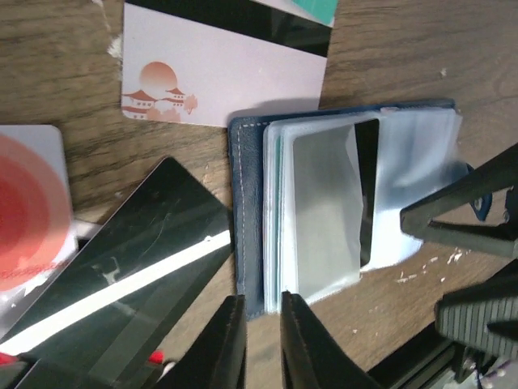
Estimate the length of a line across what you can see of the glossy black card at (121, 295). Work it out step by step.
Real size ≈ 8.7 cm
Opposite edges: (60, 364), (212, 195)
Size in pixels = √((212 − 60)² + (364 − 195)²) = 227 px
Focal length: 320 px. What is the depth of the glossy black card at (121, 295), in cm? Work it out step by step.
Depth = focal length × real size ÷ size in pixels = 320 × 8.7 ÷ 227 = 12.3 cm
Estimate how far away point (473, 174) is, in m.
0.160
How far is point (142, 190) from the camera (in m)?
0.119
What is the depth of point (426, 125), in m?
0.177
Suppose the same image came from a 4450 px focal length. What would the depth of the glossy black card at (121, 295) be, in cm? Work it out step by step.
Depth = focal length × real size ÷ size in pixels = 4450 × 8.7 ÷ 227 = 170.6 cm
